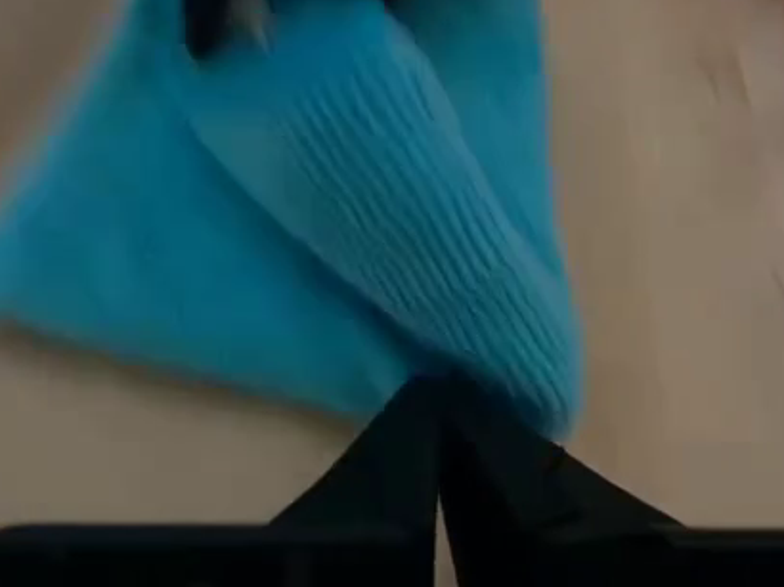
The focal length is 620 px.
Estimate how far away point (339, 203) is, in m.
0.110
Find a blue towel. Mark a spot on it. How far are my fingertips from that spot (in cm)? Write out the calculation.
Where the fingertips would meet: at (446, 410), depth ~ 11.0 cm
Blue towel: at (509, 364), depth ~ 10.5 cm
Forward = object depth - fingertip depth = 10.5 - 11.0 = -0.5 cm
Right of the fingertips ~ 1.0 cm
Down from the fingertips ~ -0.9 cm
Total distance = sqrt(forward**2 + right**2 + down**2) = sqrt((-0.5)**2 + 1.0**2 + (-0.9)**2) = 1.4 cm
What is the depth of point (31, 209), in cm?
11.7
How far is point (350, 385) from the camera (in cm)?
11.5
